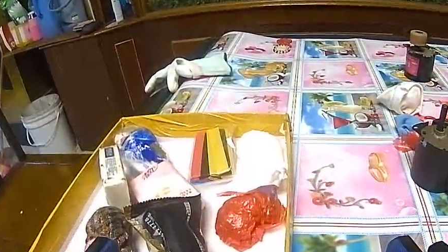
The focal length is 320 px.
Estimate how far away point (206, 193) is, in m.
0.327
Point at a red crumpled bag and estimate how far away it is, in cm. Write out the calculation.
Pixel: (250, 216)
Edge pixels: (219, 236), (277, 198)
Apparent size = sqrt((277 - 219)**2 + (236 - 198)**2) = 69 px
Actual size ~ 6.2 cm
Distance from the camera = focal length * actual size / apparent size = 320 * 6.2 / 69 = 28.8 cm
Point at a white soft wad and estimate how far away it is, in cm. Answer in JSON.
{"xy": [263, 152], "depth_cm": 34.4}
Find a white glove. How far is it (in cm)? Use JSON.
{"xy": [192, 68], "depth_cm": 55.6}
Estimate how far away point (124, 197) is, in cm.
28.7
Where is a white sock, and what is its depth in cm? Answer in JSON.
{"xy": [404, 96], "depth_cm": 39.6}
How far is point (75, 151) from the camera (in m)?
1.785
